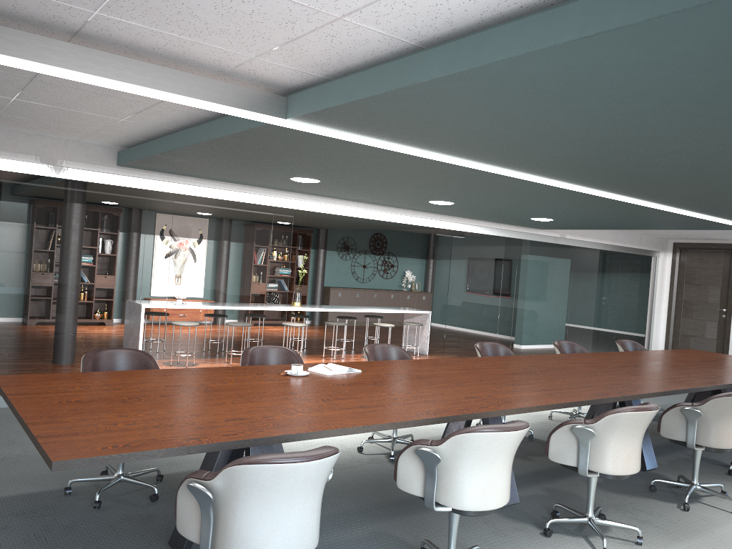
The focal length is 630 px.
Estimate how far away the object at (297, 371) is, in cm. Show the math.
Opposite edges: (283, 371), (309, 374)
Real span ≈ 14.8 cm
Span in pixels = √((309 - 283)² + (374 - 371)²) = 26 px
Distance from the camera = focal length · real span / span in pixels = 630 · 14.8 / 26 = 358.6 cm
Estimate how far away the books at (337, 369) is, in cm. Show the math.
Opposite edges: (307, 369), (360, 369)
Real span ≈ 31.8 cm
Span in pixels = 360 - 307 = 53 px
Distance from the camera = focal length · real span / span in pixels = 630 · 31.8 / 53 = 378.0 cm
